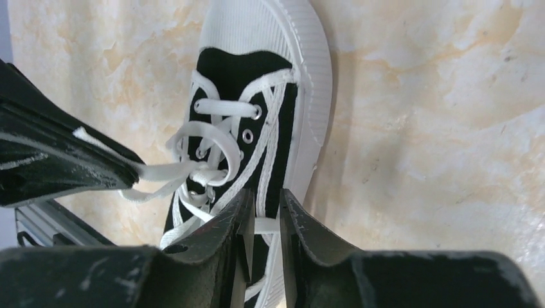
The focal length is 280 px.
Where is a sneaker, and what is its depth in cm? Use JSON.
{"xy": [249, 138], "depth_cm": 17.2}
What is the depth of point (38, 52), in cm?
43.2
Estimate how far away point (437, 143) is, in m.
0.153
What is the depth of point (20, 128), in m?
0.112
